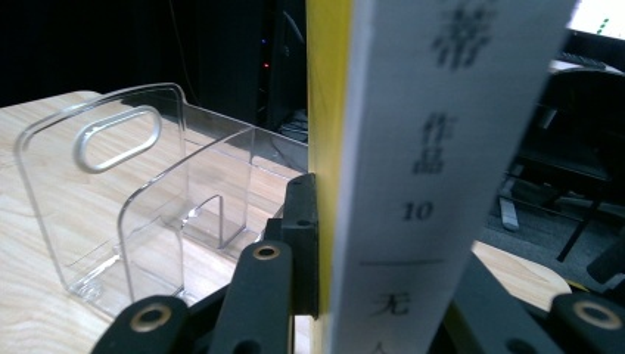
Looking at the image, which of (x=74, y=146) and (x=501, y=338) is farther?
(x=74, y=146)

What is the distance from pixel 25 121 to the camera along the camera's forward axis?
460 mm

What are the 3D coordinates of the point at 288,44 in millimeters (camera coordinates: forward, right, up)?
(1521, -113, 626)

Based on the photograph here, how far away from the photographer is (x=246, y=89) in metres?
1.56

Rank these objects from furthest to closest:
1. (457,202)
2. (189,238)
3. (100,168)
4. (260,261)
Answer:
1. (189,238)
2. (100,168)
3. (260,261)
4. (457,202)

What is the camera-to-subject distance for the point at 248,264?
0.07 metres

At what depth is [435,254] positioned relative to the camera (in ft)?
0.15

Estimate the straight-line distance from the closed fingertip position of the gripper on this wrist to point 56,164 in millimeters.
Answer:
203

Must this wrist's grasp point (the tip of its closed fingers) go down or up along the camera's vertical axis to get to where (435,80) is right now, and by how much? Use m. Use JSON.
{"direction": "up", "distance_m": 0.017}

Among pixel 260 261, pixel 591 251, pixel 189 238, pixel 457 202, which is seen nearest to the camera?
pixel 457 202

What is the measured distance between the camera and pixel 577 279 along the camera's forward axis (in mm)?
1260

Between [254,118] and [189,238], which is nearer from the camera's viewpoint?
[189,238]

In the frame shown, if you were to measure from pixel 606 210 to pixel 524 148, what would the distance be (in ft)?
2.37

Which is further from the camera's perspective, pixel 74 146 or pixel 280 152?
pixel 280 152

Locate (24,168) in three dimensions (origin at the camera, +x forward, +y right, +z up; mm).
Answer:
(195, -177, 5)

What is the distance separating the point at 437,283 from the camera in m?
0.05

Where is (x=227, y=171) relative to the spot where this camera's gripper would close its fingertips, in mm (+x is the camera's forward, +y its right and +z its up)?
(160, -80, 11)

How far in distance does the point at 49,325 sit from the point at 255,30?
140.3 cm

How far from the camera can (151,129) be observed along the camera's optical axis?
28.9 centimetres

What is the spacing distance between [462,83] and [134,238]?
0.21 m

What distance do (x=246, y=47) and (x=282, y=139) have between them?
4.344ft

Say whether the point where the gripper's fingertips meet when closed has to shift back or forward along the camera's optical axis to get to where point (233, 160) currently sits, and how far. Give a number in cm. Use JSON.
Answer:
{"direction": "forward", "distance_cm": 16.1}

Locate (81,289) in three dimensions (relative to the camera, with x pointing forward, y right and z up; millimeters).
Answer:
(262, -190, -93)

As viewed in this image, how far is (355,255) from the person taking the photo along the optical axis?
0.05 m

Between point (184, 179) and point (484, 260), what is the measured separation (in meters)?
0.34

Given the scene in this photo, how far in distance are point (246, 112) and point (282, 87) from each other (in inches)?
8.66

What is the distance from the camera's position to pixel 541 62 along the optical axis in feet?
0.11
